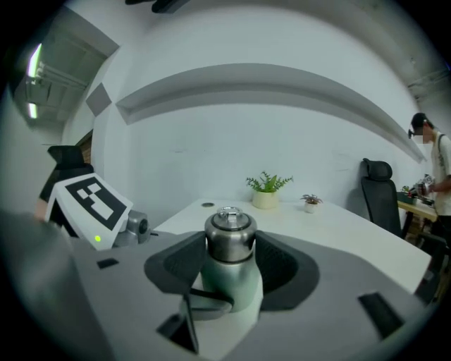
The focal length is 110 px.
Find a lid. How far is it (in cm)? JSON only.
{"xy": [229, 218], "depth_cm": 10.7}
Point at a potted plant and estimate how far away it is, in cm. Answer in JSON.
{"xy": [312, 201], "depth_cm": 38.9}
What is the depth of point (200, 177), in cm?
61.7
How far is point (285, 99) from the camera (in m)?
0.51
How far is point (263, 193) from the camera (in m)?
0.47
